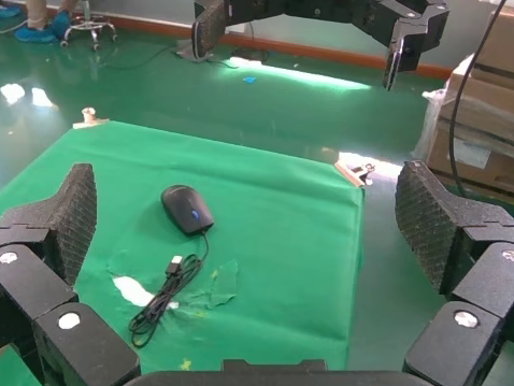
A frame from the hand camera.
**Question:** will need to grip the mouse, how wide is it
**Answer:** 5.9 centimeters wide.

